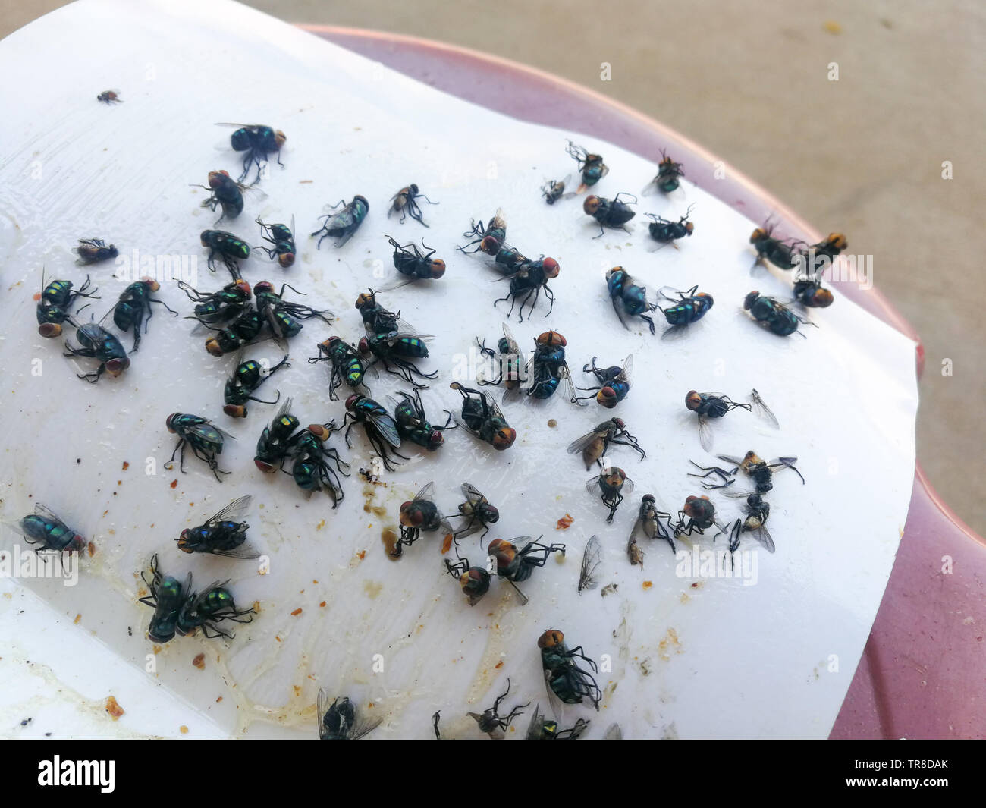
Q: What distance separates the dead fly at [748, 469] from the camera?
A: Around 12.8cm.
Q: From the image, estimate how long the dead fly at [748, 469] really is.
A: Around 1.8cm.
